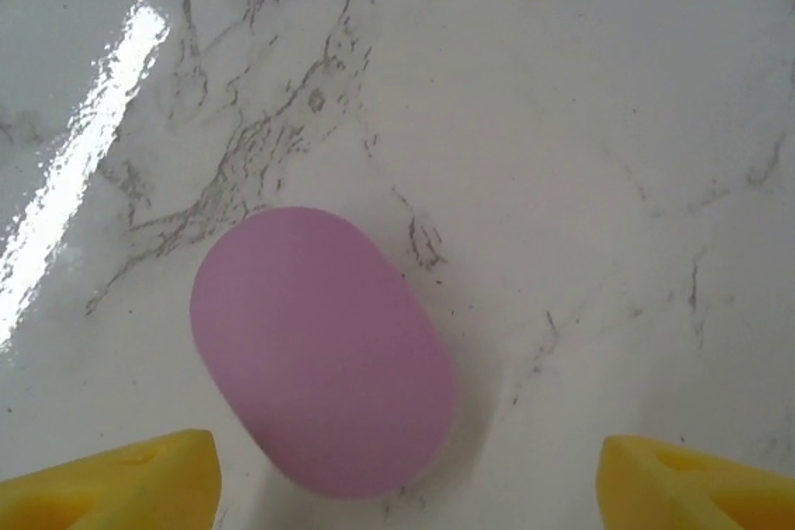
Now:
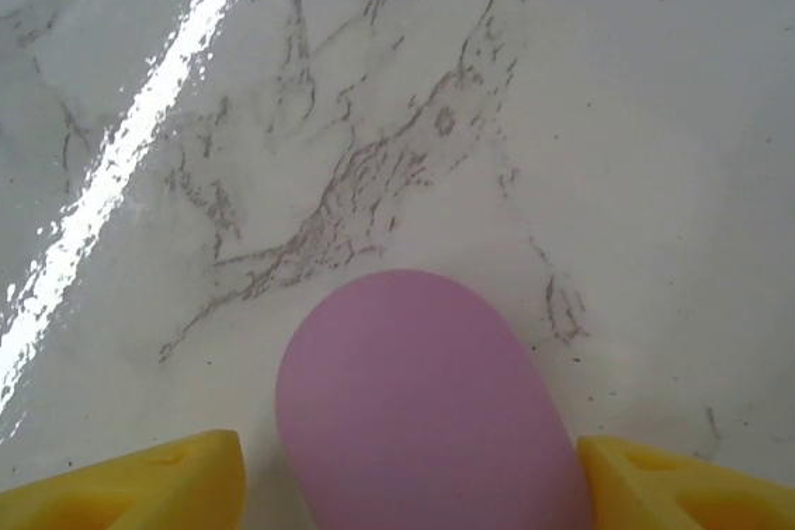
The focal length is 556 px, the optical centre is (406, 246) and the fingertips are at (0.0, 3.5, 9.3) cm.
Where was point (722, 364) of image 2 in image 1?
[555, 276]
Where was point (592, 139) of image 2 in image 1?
[436, 107]
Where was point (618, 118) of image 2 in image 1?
[456, 89]
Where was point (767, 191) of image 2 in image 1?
[577, 139]
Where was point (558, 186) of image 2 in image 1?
[412, 145]
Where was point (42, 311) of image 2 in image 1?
out of view
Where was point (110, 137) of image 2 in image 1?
[31, 130]
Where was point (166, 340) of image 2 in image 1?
[91, 297]
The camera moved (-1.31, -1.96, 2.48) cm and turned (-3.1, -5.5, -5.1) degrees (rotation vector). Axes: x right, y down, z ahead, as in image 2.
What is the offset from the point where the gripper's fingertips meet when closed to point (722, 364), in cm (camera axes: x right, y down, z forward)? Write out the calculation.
Match in image 1: (555, 276)
Lens distortion: small
Corrected for the turn = (555, 276) rotated by (3.1, 5.5, 5.1) degrees = (611, 262)
Shift in x = 611 − 722 = -111 px
Pixels from centre = 611 − 406 = 205 px
Depth = (focal length × move right − pixels from centre × move ahead) / shift = (556 × (-1.31) − 205 × 2.48) / (-111) = (-728.36 − 508.4) / (-111) = -1236.76 / (-111) = 11.1 cm
Right of the camera = (x − centre x) × depth / focal length = (722 − 406) × 11.1 / 556 = 6.3 cm
Down from the camera = (y − centre y) × depth / focal length = (364 − 246) × 11.1 / 556 = 2.4 cm
From the fingertips = (right, down, depth) − fingertips = (6.3, 2.4, 11.1) − (0.0, 3.5, 9.3) = (6.3, -1.1, 1.8) cm
Is that point where the fingertips would close? no
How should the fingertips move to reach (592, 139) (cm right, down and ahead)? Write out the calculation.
Match in image 1: (436, 107)
Lens distortion: small
Corrected for the turn = (436, 107) rotated by (3.1, 5.5, 5.1) degrees = (505, 79)
Shift in x = 505 − 592 = -87 px
Pixels from centre = 505 − 406 = 99 px
Depth = (focal length × move right − pixels from centre × move ahead) / shift = (556 × (-1.31) − 99 × 2.48) / (-87) = (-728.36 − 245.52) / (-87) = -973.88 / (-87) = 11.2 cm
Right of the camera = (x − centre x) × depth / focal length = (592 − 406) × 11.2 / 556 = 3.7 cm
Down from the camera = (y − centre y) × depth / focal length = (139 − 246) × 11.2 / 556 = -2.2 cm
From the fingertips = (right, down, depth) − fingertips = (3.7, -2.2, 11.2) − (0.0, 3.5, 9.3) = (3.7, -5.7, 1.9) cm
Is that point where the fingertips would close? no
